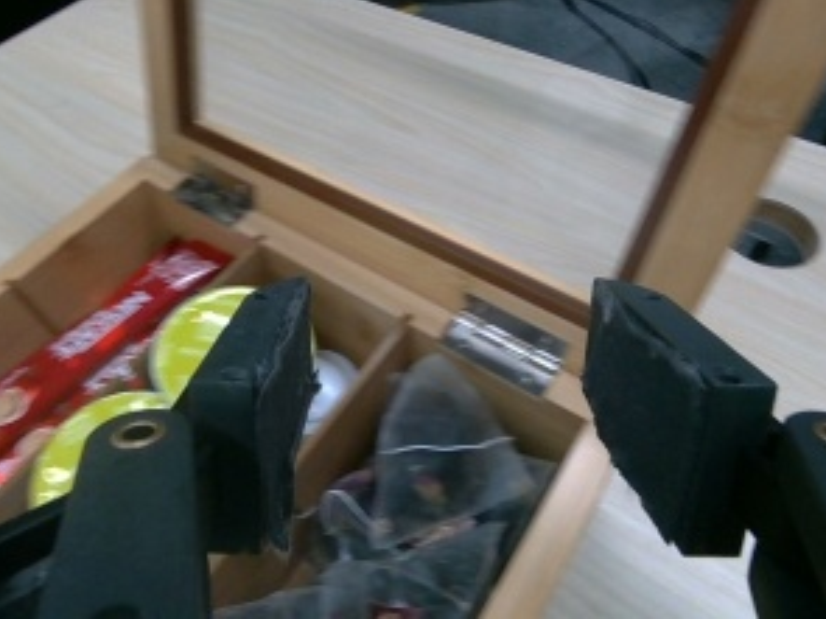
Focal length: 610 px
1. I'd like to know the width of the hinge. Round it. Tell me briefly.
Best guess: 2 centimetres.
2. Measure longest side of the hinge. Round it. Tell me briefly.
Around 4 centimetres, longest side.
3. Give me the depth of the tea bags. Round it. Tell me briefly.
Somewhere near 19 centimetres.
